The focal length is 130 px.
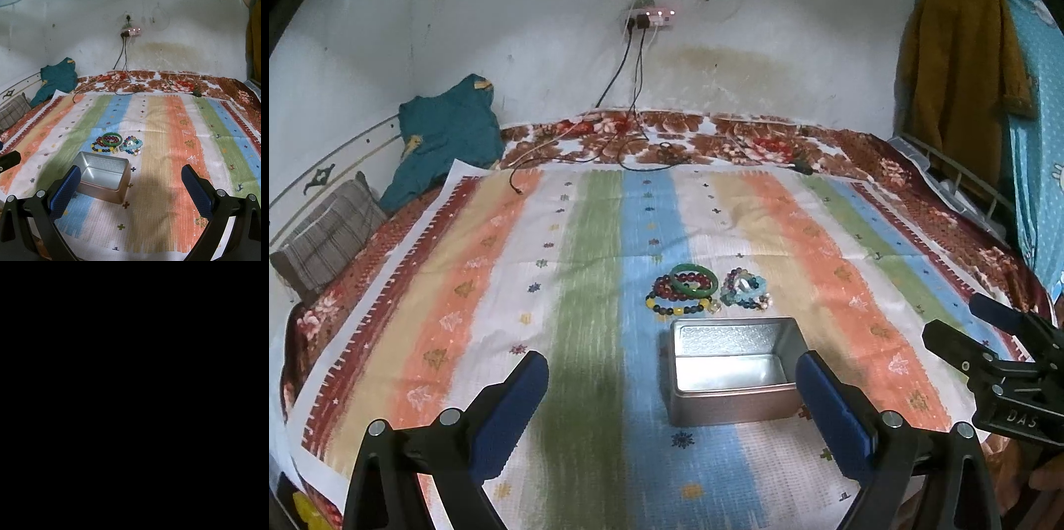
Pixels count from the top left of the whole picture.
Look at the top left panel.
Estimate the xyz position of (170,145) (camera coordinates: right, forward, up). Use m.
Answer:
(0.134, 0.408, -0.050)

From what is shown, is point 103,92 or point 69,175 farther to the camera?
point 103,92

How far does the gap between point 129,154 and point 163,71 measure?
84.7 cm

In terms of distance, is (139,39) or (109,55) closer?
(139,39)

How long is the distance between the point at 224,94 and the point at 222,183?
0.778 metres

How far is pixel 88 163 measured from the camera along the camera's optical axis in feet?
1.141

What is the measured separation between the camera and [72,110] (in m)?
0.673

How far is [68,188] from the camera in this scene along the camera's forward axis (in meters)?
0.082

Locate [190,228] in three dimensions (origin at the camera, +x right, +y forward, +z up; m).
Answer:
(0.127, 0.188, -0.208)

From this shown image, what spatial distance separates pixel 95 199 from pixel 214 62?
1.240 metres

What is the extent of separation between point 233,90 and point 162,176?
0.952 meters

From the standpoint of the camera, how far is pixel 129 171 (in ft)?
1.014

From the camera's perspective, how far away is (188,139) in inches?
16.59

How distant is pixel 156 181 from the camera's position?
0.304 meters

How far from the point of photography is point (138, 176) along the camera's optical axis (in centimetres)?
32.3

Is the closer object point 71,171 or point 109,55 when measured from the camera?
point 71,171

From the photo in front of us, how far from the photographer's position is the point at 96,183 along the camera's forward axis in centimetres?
30.7
